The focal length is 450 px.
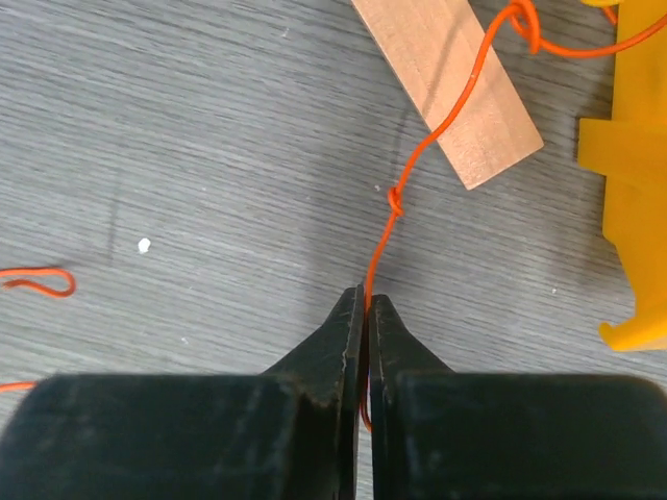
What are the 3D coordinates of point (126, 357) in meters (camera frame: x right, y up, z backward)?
(-0.077, -0.040, -0.175)

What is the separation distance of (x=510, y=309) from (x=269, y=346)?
87 millimetres

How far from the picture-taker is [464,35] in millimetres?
117

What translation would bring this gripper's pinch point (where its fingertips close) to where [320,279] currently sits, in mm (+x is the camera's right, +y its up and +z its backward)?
(-15, 7, -8)

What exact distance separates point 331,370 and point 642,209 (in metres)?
0.088

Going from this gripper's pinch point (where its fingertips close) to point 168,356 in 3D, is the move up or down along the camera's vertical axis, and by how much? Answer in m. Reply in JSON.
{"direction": "down", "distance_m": 0.022}

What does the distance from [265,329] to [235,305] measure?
0.014 m

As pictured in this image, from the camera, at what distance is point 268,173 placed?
147mm

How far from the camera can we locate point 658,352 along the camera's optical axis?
151 millimetres

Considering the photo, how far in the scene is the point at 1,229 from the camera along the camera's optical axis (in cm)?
16.4

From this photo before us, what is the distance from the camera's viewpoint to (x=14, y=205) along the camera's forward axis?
16.0 cm

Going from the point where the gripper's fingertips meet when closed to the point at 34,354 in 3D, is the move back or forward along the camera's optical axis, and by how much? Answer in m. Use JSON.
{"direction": "forward", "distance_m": 0.029}

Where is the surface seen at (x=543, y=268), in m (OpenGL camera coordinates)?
(0.071, -0.006, -0.147)

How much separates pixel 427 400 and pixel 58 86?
0.158m

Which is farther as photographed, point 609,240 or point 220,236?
point 220,236

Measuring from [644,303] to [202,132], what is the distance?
0.443ft

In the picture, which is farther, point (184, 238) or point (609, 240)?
point (184, 238)

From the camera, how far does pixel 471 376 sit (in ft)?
0.112

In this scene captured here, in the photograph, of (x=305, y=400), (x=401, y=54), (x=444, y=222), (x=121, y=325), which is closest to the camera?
(x=305, y=400)

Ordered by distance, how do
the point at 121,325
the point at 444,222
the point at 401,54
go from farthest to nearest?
the point at 121,325, the point at 444,222, the point at 401,54

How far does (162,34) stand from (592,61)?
12.8cm

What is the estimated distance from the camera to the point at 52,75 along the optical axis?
0.145 metres

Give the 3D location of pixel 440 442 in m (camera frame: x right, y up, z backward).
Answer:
(0.008, -0.013, -0.031)

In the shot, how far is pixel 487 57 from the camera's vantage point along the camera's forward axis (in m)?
0.118

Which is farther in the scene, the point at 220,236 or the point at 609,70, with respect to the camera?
the point at 220,236

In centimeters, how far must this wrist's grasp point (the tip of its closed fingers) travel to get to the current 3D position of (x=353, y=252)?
1.7

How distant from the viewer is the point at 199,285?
0.532 ft
